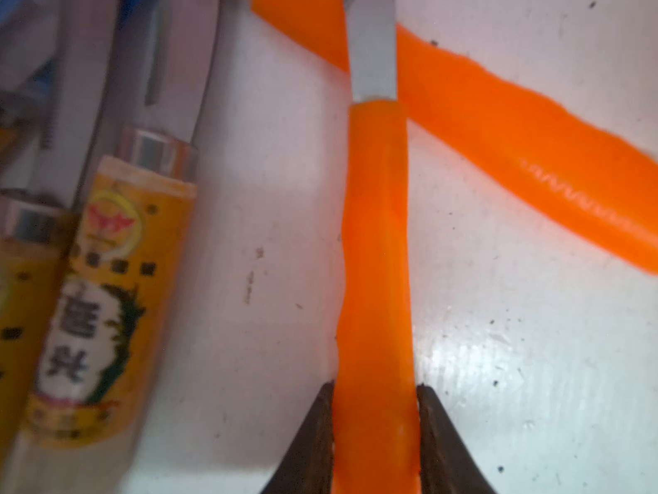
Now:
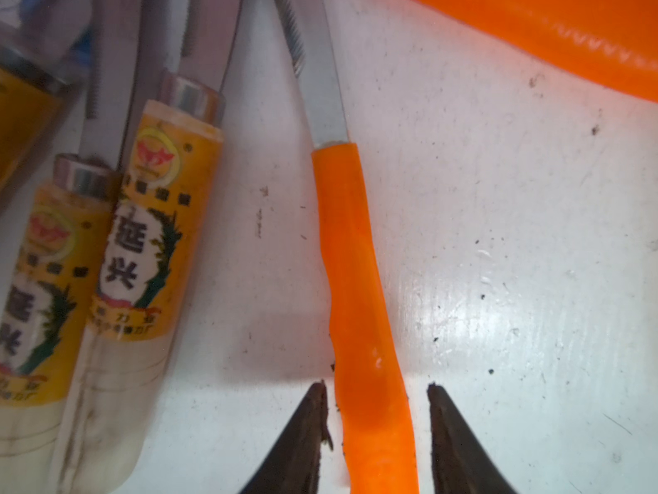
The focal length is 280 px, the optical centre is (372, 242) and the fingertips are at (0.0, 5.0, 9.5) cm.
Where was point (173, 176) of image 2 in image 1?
[133, 244]
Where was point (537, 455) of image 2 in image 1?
out of view
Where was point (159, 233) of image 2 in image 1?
[116, 312]
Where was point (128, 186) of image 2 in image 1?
[77, 259]
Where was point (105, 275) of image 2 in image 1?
[45, 369]
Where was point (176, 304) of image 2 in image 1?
[139, 391]
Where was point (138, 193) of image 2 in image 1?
[89, 267]
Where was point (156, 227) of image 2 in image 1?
[112, 305]
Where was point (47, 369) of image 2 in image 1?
out of view
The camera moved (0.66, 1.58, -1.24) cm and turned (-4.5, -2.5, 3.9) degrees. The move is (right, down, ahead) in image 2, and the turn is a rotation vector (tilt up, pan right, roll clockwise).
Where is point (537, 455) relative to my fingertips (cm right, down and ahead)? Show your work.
Same point in image 1: out of view, so can't triangulate
Depth ≈ 13.4 cm
Right of the camera ≈ 7.9 cm
Down from the camera ≈ 9.6 cm
Offset = (right, down, depth) - fingertips = (7.9, 9.6, 13.4) - (0.0, 5.0, 9.5) = (7.9, 4.6, 3.9) cm
Between the fingers? no
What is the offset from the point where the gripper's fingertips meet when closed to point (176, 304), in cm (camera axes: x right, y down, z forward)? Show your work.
Same point in image 1: (139, 391)
Lens distortion: small
With the camera's turn undone = (139, 391) rotated by (4.5, 2.5, -3.9) degrees = (176, 373)
Shift in y = 373 - 304 = 69 px
Pixels from centre = 373 - 242 = 131 px
Depth = (focal length * move down - pixels from centre * move ahead) / shift = (280 * 1.58 - 131 * (-1.24)) / 69 = (442.4 - (-162.44)) / 69 = 604.84 / 69 = 8.8 cm
Right of the camera = (x - centre x) * depth / focal length = (176 - 372) * 8.8 / 280 = -6.2 cm
Down from the camera = (y - centre y) * depth / focal length = (304 - 242) * 8.8 / 280 = 1.9 cm
Offset = (right, down, depth) - fingertips = (-6.2, 1.9, 8.8) - (0.0, 5.0, 9.5) = (-6.2, -3.1, -0.7) cm
Between the fingers? no
